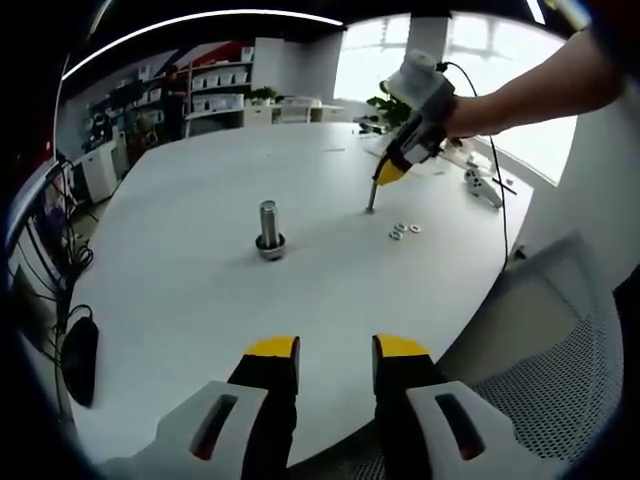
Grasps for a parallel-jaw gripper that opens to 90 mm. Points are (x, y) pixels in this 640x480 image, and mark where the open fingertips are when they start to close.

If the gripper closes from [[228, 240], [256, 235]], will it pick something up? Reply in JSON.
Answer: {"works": false, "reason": "misses"}

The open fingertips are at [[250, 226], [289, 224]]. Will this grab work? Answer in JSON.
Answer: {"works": true}

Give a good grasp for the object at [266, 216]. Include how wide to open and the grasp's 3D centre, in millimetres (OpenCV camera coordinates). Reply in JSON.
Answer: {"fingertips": [[252, 231], [287, 226]], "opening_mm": 41, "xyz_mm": [-69, -17, 233]}

